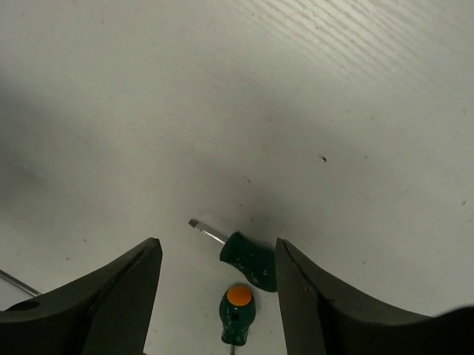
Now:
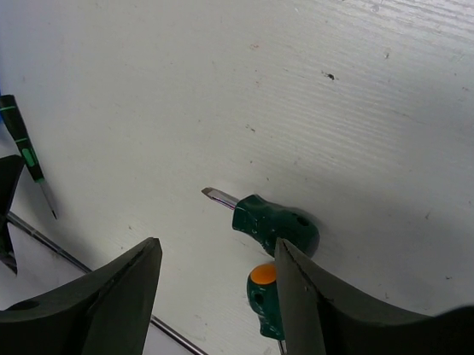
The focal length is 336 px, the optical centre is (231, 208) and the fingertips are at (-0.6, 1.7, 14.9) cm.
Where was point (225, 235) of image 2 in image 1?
[198, 258]
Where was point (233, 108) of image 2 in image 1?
[235, 160]
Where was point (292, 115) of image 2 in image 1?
[286, 178]
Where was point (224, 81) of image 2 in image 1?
[232, 137]
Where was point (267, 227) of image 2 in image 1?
[254, 263]
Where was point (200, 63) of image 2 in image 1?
[212, 116]
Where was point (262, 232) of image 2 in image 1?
[249, 267]
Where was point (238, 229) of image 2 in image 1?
[225, 261]
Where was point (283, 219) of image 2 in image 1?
[265, 257]
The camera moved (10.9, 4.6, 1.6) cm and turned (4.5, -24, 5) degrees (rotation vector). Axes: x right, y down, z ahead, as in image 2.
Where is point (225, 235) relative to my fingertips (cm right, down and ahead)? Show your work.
In image 1: (198, 258)
Lens distortion: small
Corrected for the turn = (198, 258) rotated by (-4.5, 24, -5) degrees = (349, 285)
Shift in x = 349 - 225 = 124 px
Pixels from centre = 349 - 231 = 118 px
Depth = (focal length · move right - pixels from centre · move ahead) / shift = (336 · 10.9 - 118 · 1.6) / 124 = (3662.4 - 188.8) / 124 = 3473.6 / 124 = 28.0 cm
Right of the camera = (x - centre x) · depth / focal length = (225 - 231) · 28.0 / 336 = -0.5 cm
Down from the camera = (y - centre y) · depth / focal length = (235 - 208) · 28.0 / 336 = 2.2 cm
From the fingertips = (right, down, depth) - fingertips = (-0.5, 2.2, 28.0) - (-0.6, 1.7, 14.9) = (0.1, 0.5, 13.1) cm
Would closing now pinch that exact spot? no
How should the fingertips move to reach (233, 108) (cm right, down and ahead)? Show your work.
In image 1: (235, 160)
Lens distortion: small
Corrected for the turn = (235, 160) rotated by (-4.5, 24, -5) degrees = (381, 177)
Shift in x = 381 - 233 = 148 px
Pixels from centre = 381 - 231 = 150 px
Depth = (focal length · move right - pixels from centre · move ahead) / shift = (336 · 10.9 - 150 · 1.6) / 148 = (3662.4 - 240) / 148 = 3422.4 / 148 = 23.1 cm
Right of the camera = (x - centre x) · depth / focal length = (233 - 231) · 23.1 / 336 = 0.1 cm
Down from the camera = (y - centre y) · depth / focal length = (108 - 208) · 23.1 / 336 = -6.9 cm
From the fingertips = (right, down, depth) - fingertips = (0.1, -6.9, 23.1) - (-0.6, 1.7, 14.9) = (0.7, -8.6, 8.2) cm
Would closing now pinch that exact spot? no
